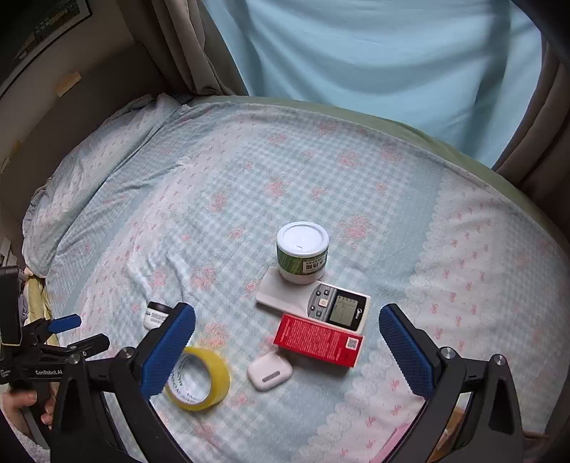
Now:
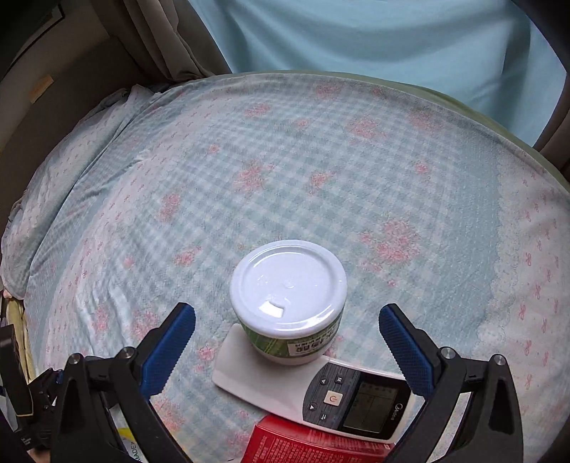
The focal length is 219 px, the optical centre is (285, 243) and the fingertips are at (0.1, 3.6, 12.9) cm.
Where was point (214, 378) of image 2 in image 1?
[257, 296]
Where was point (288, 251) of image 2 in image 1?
[302, 226]
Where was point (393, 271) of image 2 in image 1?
[355, 242]
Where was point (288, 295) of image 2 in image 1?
[303, 242]
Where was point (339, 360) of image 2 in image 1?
[326, 283]
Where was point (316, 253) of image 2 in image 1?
[315, 227]
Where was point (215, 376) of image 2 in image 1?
[258, 295]
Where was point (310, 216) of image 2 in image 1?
[311, 212]
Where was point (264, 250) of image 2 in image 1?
[290, 225]
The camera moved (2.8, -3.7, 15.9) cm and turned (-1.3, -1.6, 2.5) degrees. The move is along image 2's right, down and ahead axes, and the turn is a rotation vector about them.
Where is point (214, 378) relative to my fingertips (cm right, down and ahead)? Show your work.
Same point in image 1: (257, 296)
Lens distortion: too large to triangulate
Depth by eye ~ 14.4 cm
Right of the camera ~ -5.7 cm
Down from the camera ~ 10.7 cm
From the fingertips = (right, down, depth) - fingertips = (-5.7, 10.7, 14.4) - (0.1, 3.6, 12.9) = (-5.8, 7.1, 1.5) cm
Between the fingers? no
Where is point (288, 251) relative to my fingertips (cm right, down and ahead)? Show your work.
Same point in image 1: (302, 226)
Lens distortion: small
With the camera's turn undone = (302, 226) rotated by (1.3, 1.6, -2.5) degrees = (307, 220)
Disparity in y = 220 - 251 = -31 px
Pixels from centre = 220 - 243 = -23 px
Depth = (focal length * move down - pixels from centre * move ahead) / disparity = (219 * (-3.7) - (-23) * 15.9) / (-31) = (-810.3 - (-365.7)) / (-31) = -444.6 / (-31) = 14.3 cm
Right of the camera = (x - centre x) * depth / focal length = (288 - 285) * 14.3 / 219 = 0.2 cm
Down from the camera = (y - centre y) * depth / focal length = (251 - 243) * 14.3 / 219 = 0.5 cm
From the fingertips = (right, down, depth) - fingertips = (0.2, 0.5, 14.3) - (0.1, 3.6, 12.9) = (0.1, -3.1, 1.4) cm
Between the fingers? no
